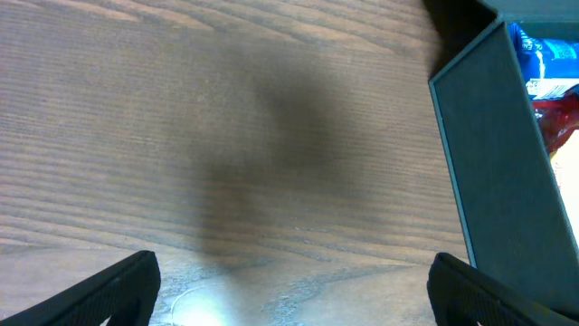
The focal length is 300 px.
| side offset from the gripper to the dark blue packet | Right: 17.7 cm. |
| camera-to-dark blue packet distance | 20.1 cm. |
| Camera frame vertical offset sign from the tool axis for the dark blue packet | Up. |
